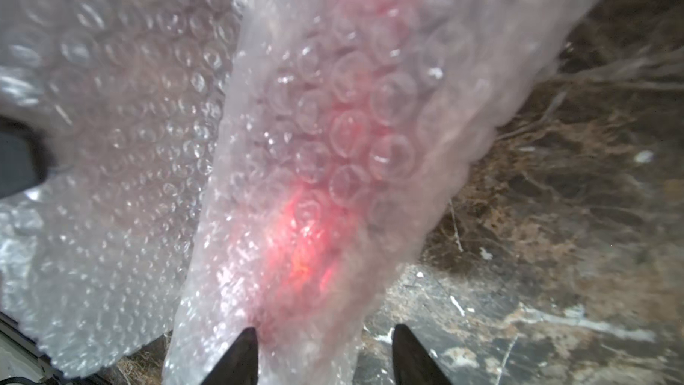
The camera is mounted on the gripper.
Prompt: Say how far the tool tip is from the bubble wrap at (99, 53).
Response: 0.117m

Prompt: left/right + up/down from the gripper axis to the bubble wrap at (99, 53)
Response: 0.071m left and 0.090m up

